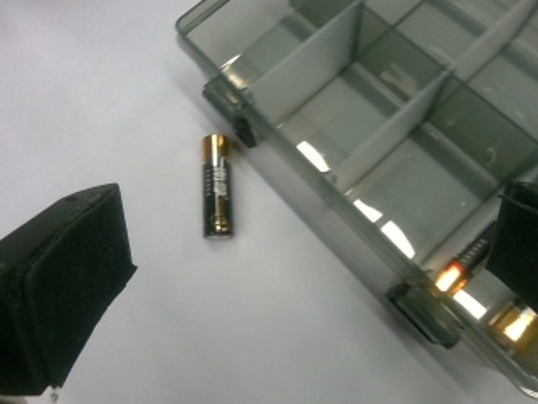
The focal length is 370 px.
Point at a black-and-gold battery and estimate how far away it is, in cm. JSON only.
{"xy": [216, 145], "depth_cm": 17.2}
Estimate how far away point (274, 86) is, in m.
0.15
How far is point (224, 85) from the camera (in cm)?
15.3
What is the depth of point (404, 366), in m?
0.15
